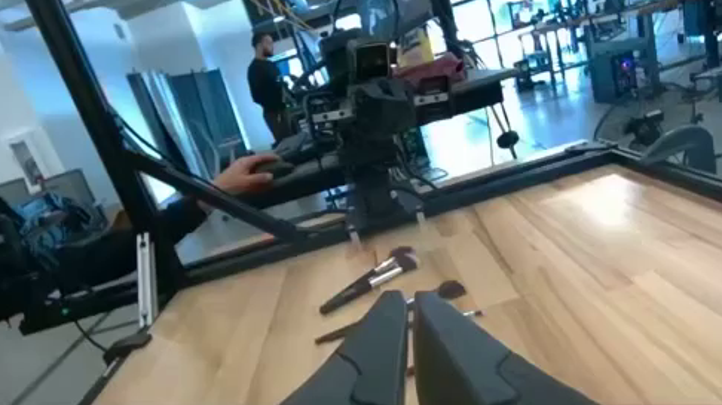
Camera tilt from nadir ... 74°
